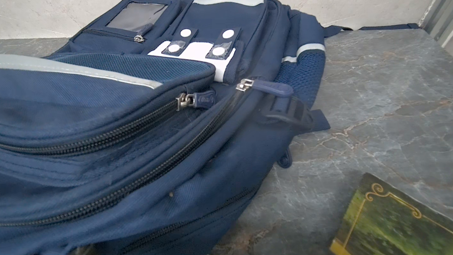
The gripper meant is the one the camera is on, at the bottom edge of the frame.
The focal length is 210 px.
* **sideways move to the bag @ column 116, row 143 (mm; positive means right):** -49
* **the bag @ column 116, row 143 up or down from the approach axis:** up
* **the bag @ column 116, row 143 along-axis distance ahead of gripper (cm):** 4.5
